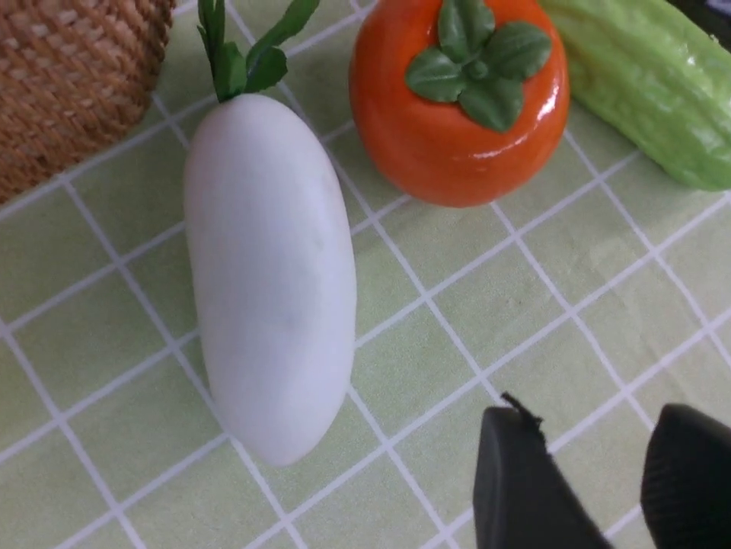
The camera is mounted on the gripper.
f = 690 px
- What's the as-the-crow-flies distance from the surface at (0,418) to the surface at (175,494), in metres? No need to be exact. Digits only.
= 0.07
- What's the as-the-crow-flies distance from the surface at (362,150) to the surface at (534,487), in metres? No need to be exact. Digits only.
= 0.23
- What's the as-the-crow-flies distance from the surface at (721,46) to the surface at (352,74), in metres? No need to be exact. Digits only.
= 0.16
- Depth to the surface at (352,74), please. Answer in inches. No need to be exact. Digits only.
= 10
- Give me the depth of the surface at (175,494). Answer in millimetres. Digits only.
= 254
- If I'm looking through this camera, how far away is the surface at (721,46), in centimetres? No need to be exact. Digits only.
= 30
